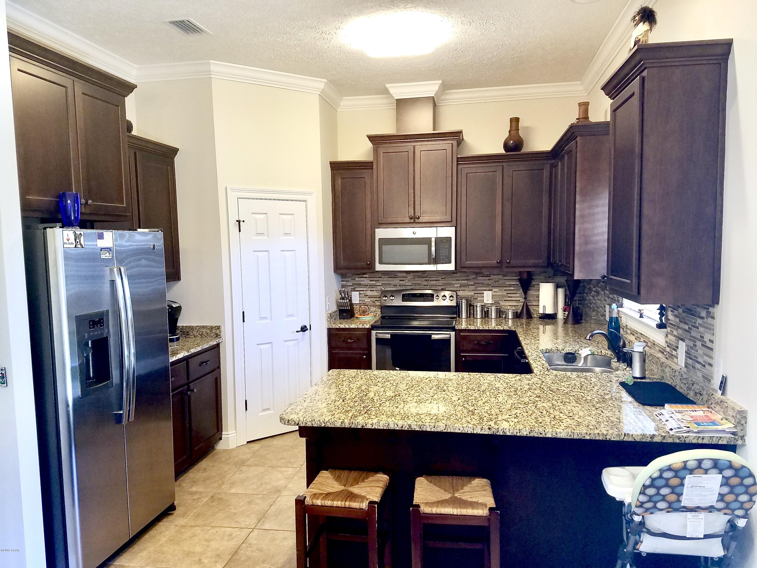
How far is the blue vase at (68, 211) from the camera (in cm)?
281.0
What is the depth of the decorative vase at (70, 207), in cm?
281.0
